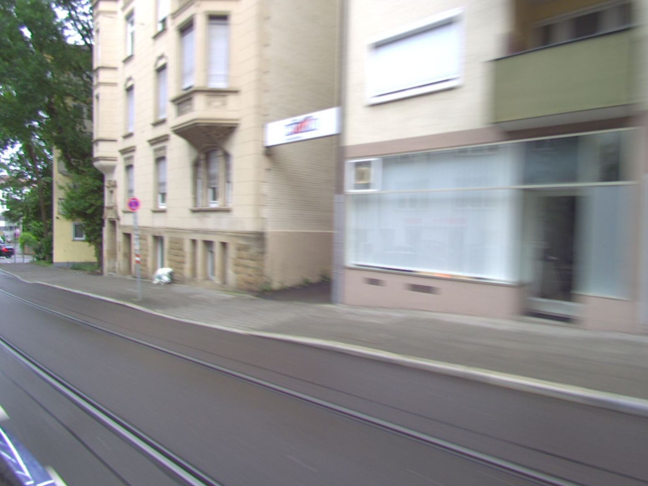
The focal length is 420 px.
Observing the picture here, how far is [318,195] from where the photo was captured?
14.2m

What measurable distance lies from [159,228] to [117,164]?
6.25m

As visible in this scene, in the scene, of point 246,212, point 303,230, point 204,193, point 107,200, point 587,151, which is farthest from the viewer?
point 107,200

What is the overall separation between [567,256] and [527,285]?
3782mm

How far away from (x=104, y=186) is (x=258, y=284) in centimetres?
1527

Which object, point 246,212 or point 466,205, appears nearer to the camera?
point 466,205

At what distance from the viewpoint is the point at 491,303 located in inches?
293

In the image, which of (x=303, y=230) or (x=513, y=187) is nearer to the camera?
(x=513, y=187)

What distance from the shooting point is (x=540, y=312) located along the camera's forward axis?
299 inches

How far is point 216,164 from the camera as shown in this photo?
47.6 feet

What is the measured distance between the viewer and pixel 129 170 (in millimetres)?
20938

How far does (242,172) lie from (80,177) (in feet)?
64.4

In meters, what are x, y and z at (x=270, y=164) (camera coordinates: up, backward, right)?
(2.32, -12.72, -1.61)

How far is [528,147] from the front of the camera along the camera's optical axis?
7044 mm

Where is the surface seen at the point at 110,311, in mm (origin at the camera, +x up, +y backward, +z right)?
(-1692, -10917, -5431)

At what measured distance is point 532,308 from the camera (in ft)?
25.4

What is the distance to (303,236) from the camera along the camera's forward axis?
44.8 ft

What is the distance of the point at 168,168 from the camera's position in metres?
17.0

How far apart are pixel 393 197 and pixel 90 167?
23.1 meters

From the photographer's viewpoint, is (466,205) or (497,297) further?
(466,205)

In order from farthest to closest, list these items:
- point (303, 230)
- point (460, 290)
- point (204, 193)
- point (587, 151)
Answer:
point (204, 193) > point (303, 230) > point (460, 290) > point (587, 151)

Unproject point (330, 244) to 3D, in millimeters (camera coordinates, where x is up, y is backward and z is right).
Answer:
(-43, -14560, 225)

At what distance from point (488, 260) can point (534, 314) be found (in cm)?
122
